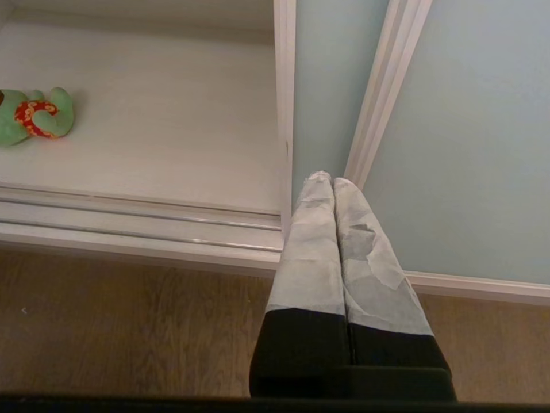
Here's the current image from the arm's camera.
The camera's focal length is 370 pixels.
[request] Please tell me the depth of the spot at pixel x=134, y=316 as seen from the camera. Roughly is fine.
[reply] 0.71 meters
[request] depth of the spot at pixel x=538, y=69
Roughly is fine.
[reply] 0.24 meters
[request] Tell me the distance between the camera and the spot at pixel x=231, y=361. Roughly is fine.
[reply] 0.68 meters
[request] How far back is the spot at pixel x=191, y=152 relative to the spot at pixel x=302, y=72, as seen by the camera? Roughly is fine.
[reply] 0.45 meters
[request] Is it the spot at pixel x=470, y=26 or the spot at pixel x=539, y=180 that's farther from the camera?
[reply] The spot at pixel x=539, y=180
